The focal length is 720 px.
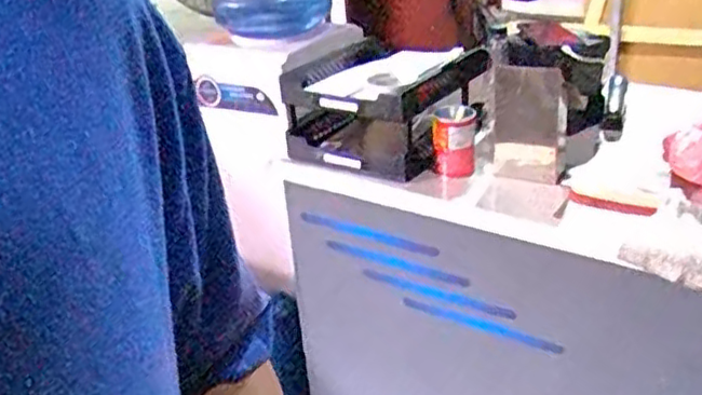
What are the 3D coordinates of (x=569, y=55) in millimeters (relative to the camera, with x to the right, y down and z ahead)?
(373, -242, 1233)

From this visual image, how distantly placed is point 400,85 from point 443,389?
562 mm

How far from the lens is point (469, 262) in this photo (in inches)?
45.56

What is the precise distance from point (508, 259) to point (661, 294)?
0.231m

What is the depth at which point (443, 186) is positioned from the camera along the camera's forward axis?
119.2 cm

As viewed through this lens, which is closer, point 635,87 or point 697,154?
point 697,154

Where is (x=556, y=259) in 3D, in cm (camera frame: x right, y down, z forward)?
(29.7, 9.0, 104.3)

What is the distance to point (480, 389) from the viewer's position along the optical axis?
1.274 m

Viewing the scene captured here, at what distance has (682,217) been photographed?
1.005m

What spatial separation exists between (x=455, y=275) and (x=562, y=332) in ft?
0.628

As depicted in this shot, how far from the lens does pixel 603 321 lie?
41.45 inches

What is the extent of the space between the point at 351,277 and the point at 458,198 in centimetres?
30.4

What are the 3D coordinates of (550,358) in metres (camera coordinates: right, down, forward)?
(0.316, 0.256, 1.146)

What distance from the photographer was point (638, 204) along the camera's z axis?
1107 millimetres

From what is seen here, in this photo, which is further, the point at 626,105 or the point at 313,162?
the point at 626,105

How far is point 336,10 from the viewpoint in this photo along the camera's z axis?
1934 millimetres

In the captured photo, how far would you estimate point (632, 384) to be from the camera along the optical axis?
3.548 feet

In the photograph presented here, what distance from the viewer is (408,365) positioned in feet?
4.471

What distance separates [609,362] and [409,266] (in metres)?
0.354

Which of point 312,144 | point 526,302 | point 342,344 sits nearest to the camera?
point 526,302

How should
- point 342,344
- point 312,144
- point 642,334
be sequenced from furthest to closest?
point 342,344 > point 312,144 > point 642,334

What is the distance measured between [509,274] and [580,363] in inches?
6.84

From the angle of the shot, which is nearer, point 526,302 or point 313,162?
point 526,302
